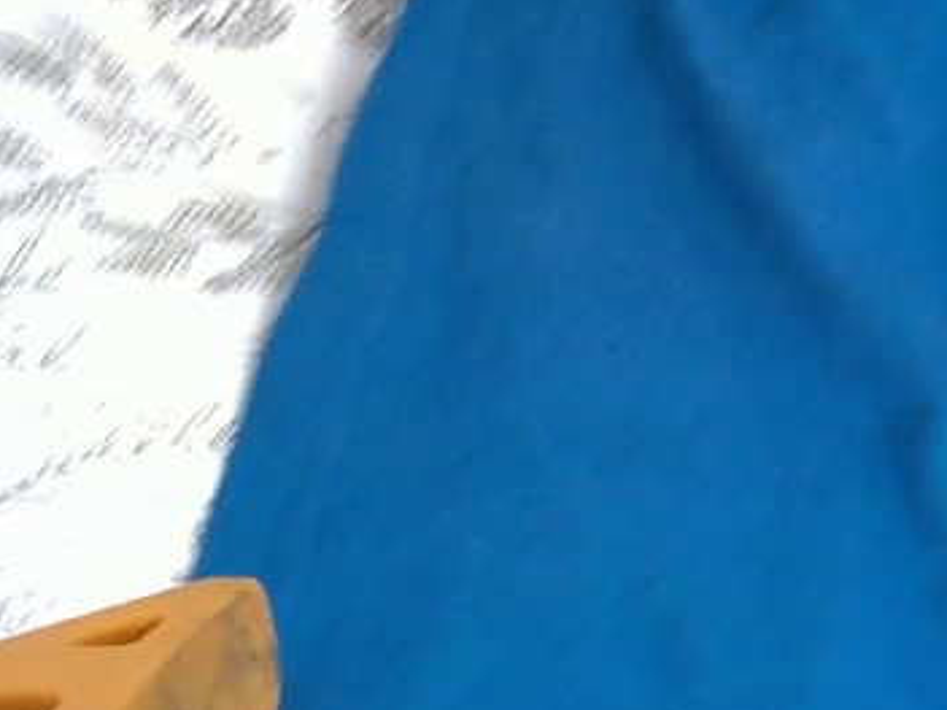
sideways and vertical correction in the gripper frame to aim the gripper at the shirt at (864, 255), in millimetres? 45 millimetres right, then 29 millimetres down
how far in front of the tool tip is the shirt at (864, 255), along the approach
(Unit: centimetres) Around 13.0 centimetres
